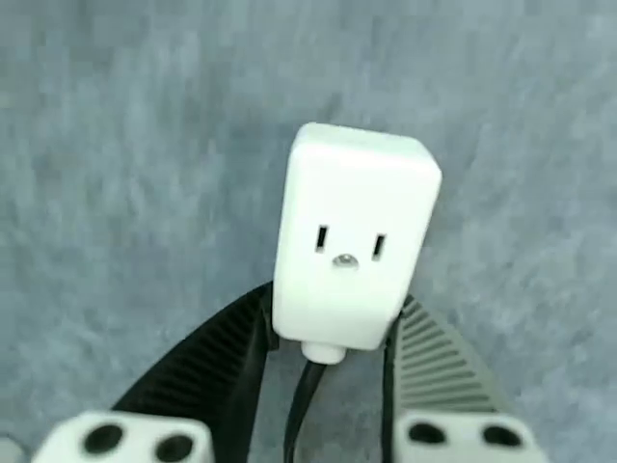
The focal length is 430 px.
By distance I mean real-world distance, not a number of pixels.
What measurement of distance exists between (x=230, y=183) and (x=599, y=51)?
0.082 m

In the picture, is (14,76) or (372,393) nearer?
(14,76)

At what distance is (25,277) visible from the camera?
102 millimetres

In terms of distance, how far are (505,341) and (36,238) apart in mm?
121

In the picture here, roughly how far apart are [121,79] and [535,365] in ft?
0.419

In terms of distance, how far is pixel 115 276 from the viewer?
0.341 ft

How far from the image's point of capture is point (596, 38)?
3.47 inches

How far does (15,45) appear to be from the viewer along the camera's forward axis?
82 mm

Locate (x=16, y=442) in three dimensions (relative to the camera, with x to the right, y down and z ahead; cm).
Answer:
(-8.3, 6.0, 12.4)

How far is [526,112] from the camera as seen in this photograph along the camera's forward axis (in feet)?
0.308

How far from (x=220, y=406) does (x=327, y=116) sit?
0.062 meters

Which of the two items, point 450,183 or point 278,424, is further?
point 278,424

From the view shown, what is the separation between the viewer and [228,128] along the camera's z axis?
91mm

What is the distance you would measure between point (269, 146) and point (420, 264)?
0.155 ft

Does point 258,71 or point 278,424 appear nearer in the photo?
point 258,71

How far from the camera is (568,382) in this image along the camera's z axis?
0.419ft

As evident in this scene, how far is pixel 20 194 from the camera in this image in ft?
0.309

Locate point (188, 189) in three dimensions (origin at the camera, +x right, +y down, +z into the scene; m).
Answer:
(-0.026, -0.009, 0.096)

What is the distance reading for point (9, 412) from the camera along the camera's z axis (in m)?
0.119

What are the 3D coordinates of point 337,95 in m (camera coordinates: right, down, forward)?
(0.006, -0.028, 0.090)

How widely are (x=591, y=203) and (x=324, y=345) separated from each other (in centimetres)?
7.2
